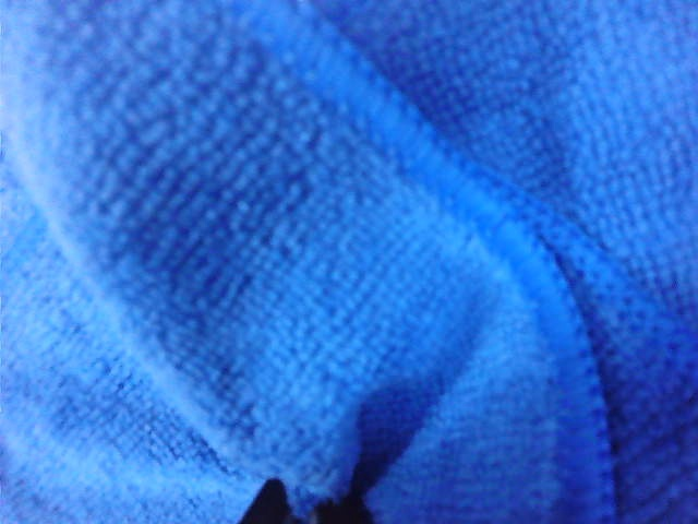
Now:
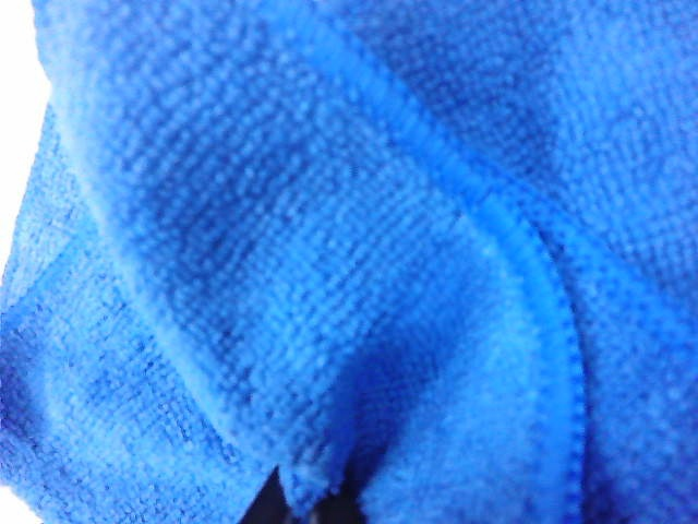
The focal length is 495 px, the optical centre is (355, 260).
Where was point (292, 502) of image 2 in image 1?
moved
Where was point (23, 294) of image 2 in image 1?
out of view
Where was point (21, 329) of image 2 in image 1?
out of view
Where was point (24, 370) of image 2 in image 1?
out of view
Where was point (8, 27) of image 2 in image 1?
out of view
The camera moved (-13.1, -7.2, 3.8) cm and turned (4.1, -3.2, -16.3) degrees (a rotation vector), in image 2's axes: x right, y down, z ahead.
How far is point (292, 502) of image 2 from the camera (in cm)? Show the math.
In image 1: it moved, so can't triangulate
Depth: about 8.1 cm
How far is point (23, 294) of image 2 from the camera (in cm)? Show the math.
In image 1: out of view, so can't triangulate
Depth: about 13.2 cm
